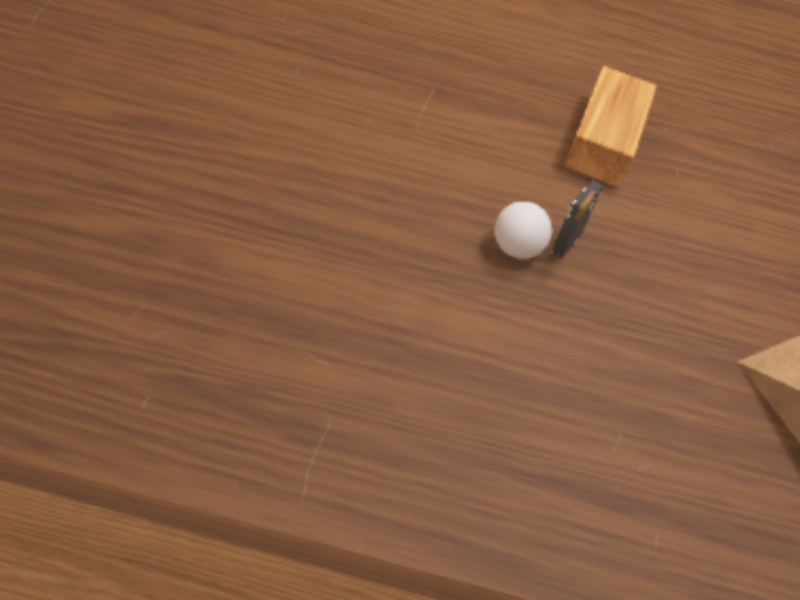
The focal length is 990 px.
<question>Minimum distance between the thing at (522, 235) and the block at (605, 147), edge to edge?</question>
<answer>7.2 cm</answer>
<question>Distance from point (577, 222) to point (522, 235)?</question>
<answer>3.7 cm</answer>
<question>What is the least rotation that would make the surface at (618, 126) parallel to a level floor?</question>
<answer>0 degrees</answer>
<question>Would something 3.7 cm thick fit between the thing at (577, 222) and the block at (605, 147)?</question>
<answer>yes</answer>
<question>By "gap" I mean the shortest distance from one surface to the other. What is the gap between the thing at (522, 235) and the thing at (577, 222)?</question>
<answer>0.5 cm</answer>
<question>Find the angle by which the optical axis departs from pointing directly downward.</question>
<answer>36 degrees</answer>
